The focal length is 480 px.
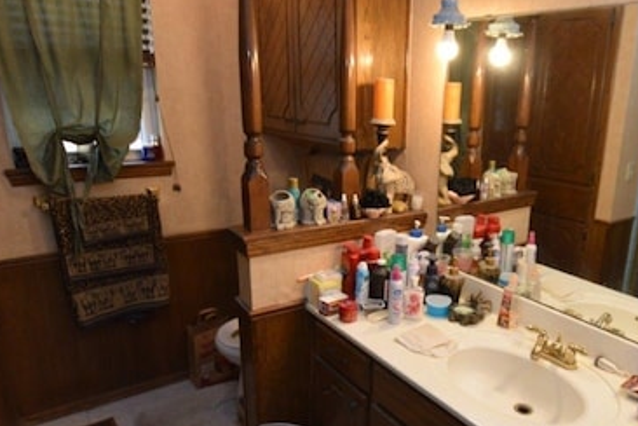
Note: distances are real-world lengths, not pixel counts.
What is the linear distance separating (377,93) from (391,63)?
217 mm

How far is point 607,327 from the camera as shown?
1.34 metres

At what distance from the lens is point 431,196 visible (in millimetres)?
2034

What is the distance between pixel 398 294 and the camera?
5.45 ft

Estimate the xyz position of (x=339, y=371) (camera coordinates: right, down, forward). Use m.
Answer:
(0.09, 0.58, 1.74)

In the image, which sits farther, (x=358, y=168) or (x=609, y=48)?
(x=358, y=168)

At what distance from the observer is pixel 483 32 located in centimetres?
175

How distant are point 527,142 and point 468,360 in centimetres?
79

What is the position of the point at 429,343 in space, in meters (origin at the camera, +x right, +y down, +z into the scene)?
(0.37, 0.43, 1.50)

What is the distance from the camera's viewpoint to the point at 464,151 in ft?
6.15

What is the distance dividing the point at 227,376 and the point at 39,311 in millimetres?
963

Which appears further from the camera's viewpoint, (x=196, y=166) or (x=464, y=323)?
(x=196, y=166)

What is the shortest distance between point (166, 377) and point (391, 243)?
168 cm

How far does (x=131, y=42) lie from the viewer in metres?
2.45

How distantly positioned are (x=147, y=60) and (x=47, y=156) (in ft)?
2.14

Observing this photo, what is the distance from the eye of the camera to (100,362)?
8.87 ft

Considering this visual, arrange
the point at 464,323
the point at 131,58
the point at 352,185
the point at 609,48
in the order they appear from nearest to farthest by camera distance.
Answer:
the point at 609,48, the point at 464,323, the point at 352,185, the point at 131,58

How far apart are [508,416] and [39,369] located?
2333mm

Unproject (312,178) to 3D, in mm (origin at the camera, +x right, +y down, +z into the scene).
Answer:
(-7, -196, 2937)

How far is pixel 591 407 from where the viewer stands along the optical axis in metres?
1.13

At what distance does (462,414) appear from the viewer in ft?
3.82

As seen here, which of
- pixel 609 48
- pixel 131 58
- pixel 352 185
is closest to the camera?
pixel 609 48
